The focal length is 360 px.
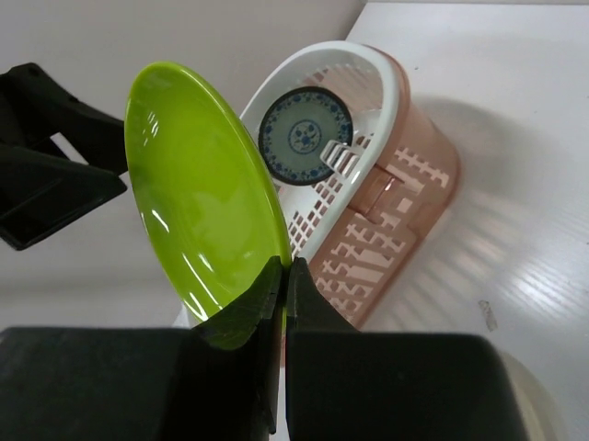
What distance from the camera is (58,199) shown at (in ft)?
0.742

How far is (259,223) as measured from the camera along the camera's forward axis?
17.7cm

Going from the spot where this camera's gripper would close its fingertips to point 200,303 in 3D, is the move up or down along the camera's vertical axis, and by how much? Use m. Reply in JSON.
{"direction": "down", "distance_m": 0.035}

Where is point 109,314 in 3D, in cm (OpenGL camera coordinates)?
(-45.2, -22.7, -83.7)

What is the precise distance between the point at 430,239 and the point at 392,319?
4.17 inches

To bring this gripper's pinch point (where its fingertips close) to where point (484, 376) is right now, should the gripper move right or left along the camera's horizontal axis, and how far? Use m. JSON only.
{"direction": "right", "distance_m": 0.021}

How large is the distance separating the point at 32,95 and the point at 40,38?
40.5 centimetres

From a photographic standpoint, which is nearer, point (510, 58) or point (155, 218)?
point (155, 218)

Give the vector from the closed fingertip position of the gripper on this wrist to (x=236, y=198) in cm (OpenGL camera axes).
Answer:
(-2.9, 2.9, -4.1)

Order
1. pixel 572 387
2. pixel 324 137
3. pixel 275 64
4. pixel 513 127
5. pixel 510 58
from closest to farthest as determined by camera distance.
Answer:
1. pixel 572 387
2. pixel 513 127
3. pixel 510 58
4. pixel 324 137
5. pixel 275 64

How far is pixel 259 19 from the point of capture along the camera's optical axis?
66.1 centimetres

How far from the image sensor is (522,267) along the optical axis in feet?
1.109

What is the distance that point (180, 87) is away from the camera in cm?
17.1

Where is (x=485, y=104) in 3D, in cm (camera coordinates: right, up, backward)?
(21.8, 13.5, -42.6)

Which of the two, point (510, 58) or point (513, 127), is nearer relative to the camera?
point (513, 127)

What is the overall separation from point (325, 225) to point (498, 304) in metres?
0.187

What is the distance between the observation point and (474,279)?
37.0cm

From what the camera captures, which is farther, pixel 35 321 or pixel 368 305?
pixel 35 321

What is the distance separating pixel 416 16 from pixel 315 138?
0.852ft

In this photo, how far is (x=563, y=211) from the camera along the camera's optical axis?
32.6 centimetres

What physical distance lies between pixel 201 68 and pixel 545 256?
24.18 inches

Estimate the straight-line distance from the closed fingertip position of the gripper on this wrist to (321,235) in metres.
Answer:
0.175

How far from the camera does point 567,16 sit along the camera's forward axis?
381 millimetres

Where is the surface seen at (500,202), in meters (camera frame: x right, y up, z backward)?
(0.206, 0.016, -0.375)

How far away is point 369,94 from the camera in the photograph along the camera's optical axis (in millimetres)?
486

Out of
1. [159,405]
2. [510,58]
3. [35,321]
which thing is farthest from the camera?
[35,321]

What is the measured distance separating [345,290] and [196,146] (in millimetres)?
256
